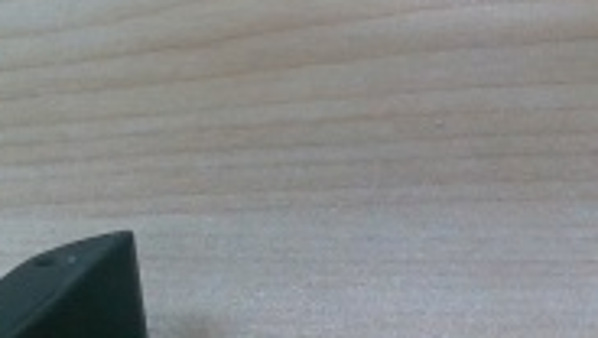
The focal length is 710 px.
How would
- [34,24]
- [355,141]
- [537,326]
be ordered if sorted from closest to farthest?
[537,326] < [355,141] < [34,24]

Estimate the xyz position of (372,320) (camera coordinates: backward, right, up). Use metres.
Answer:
(-0.100, 0.011, -0.022)

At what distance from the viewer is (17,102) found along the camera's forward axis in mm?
130

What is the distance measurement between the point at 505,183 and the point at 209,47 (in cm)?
5.7

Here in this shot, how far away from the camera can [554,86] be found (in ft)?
0.376

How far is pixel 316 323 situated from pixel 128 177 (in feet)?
0.130

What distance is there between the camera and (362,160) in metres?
0.113

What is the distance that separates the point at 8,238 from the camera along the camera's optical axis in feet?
0.383

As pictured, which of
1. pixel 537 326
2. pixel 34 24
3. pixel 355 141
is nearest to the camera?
pixel 537 326

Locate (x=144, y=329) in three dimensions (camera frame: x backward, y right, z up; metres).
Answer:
(-0.088, -0.018, -0.019)

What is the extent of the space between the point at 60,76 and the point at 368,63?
0.053m

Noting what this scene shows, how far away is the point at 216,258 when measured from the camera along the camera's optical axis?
0.358 ft

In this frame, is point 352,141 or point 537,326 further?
point 352,141

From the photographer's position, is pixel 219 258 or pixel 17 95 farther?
pixel 17 95

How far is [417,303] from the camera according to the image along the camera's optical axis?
0.328 ft

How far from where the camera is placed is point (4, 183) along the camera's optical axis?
0.122m

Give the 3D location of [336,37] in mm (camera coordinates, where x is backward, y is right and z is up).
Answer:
(-127, 7, 23)

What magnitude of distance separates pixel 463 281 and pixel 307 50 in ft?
0.164

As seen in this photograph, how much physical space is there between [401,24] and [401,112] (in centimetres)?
1.9

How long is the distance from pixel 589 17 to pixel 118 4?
85mm

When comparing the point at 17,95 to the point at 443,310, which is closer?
the point at 443,310

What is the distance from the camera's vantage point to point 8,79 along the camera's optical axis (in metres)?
0.133

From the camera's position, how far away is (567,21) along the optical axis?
12.1 centimetres
